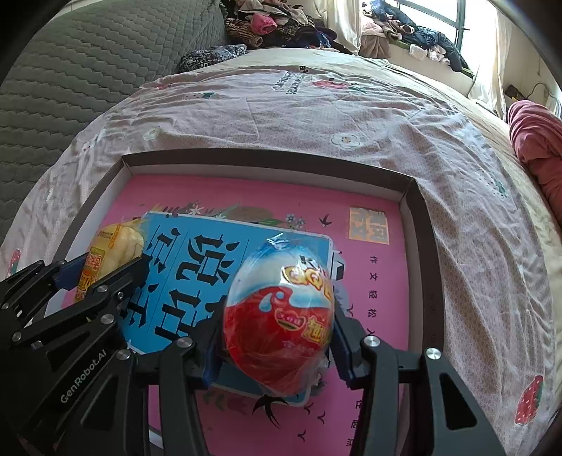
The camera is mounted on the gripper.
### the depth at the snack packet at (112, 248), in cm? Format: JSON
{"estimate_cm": 11.4}

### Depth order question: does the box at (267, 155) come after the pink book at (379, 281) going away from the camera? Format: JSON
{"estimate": true}

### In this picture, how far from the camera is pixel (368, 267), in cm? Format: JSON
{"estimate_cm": 13.8}

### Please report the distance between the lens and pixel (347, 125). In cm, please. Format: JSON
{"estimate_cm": 22.5}

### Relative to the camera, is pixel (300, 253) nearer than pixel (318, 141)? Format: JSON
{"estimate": true}

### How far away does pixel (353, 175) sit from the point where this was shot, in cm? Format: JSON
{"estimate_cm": 16.2}

